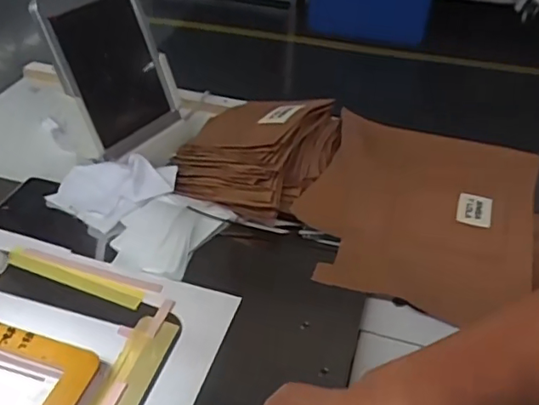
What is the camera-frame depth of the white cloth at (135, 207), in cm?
65.8
